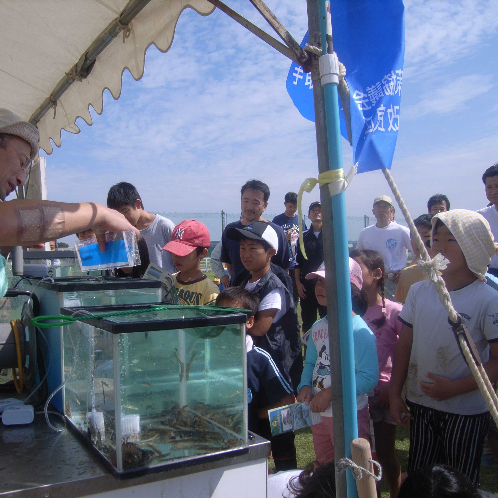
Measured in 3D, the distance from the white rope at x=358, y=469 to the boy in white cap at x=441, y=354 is three feet.
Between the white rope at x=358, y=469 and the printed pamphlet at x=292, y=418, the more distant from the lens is the printed pamphlet.
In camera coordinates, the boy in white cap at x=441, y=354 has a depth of seven feet.
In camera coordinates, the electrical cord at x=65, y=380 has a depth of six feet.
